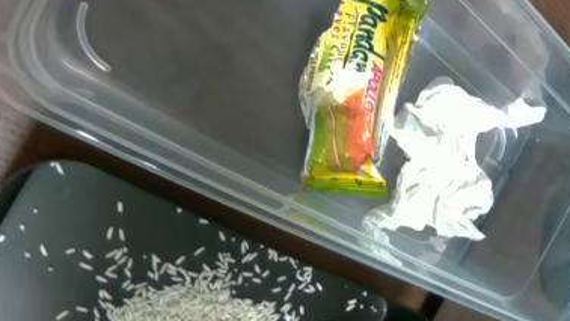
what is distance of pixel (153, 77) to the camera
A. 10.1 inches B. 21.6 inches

A.

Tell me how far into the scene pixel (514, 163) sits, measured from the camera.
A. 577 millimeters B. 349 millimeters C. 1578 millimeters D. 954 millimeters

B.

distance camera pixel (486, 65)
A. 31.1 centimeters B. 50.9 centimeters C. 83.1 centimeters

A.

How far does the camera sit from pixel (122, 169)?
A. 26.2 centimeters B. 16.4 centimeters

A.

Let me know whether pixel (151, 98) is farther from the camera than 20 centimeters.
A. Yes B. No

A.

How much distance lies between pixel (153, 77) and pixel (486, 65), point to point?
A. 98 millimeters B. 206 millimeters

B.

